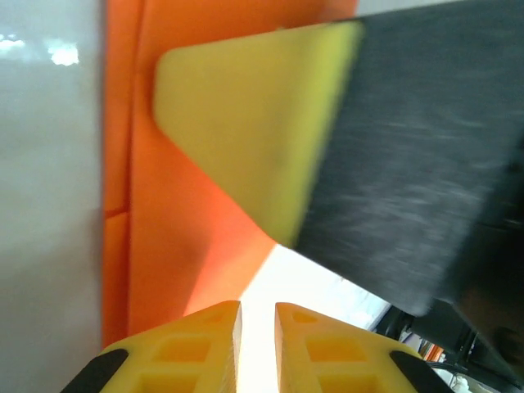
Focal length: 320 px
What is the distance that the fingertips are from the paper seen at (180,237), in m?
0.032 m

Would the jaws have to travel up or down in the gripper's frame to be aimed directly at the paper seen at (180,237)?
up

